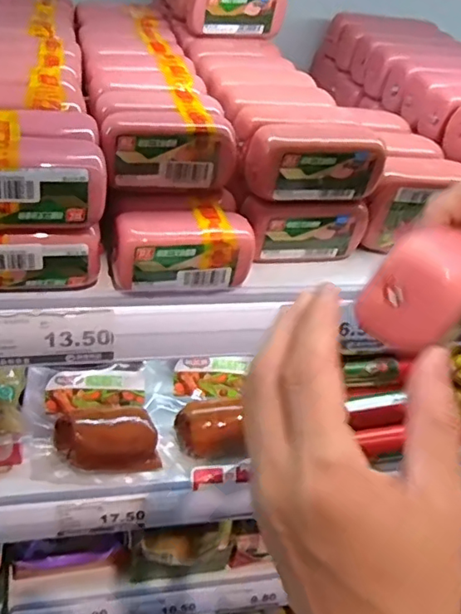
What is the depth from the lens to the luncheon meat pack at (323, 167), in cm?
42.5
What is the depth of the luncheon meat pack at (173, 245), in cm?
40.6
